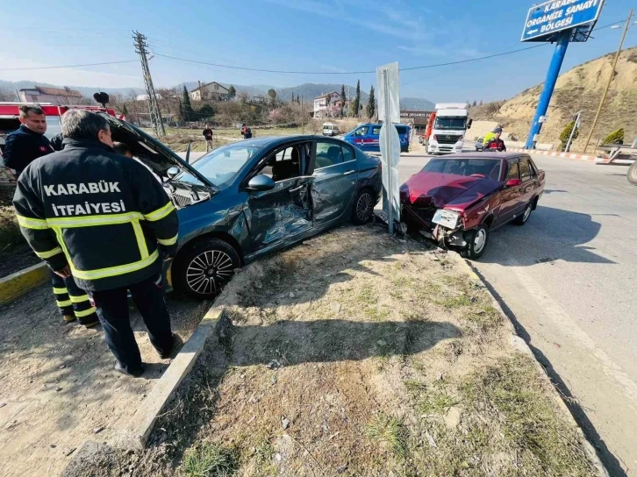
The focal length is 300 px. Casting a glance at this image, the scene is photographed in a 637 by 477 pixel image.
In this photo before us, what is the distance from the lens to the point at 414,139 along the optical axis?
37.7 metres

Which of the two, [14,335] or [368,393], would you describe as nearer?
[368,393]

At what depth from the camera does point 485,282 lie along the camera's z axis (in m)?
3.85

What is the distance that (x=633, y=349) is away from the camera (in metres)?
2.71

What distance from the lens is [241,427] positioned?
1836 millimetres

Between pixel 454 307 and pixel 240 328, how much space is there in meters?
2.14

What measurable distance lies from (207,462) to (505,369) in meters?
2.18

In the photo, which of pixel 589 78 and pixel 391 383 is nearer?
pixel 391 383

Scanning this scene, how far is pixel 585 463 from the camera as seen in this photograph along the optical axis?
1.64 meters

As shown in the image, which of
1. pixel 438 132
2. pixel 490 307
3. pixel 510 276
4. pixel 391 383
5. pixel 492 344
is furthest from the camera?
pixel 438 132

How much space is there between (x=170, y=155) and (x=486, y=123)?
200 feet

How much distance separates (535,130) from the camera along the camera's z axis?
78.1 feet

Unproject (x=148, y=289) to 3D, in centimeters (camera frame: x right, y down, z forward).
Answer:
(-124, 38, 216)

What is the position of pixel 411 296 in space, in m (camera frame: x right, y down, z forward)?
(1.01, 0.63, 3.19)

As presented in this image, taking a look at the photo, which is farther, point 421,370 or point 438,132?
point 438,132

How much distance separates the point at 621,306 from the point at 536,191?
3182 millimetres

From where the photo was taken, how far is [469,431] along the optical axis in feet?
5.93

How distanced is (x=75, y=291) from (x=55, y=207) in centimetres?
98

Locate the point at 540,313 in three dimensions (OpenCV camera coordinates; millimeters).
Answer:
(2424, 821, 3230)

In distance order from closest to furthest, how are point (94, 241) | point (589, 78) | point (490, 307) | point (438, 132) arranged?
point (94, 241)
point (490, 307)
point (438, 132)
point (589, 78)

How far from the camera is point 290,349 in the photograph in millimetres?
2471

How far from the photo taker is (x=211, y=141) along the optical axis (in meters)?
18.8

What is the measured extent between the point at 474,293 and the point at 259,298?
2396 mm
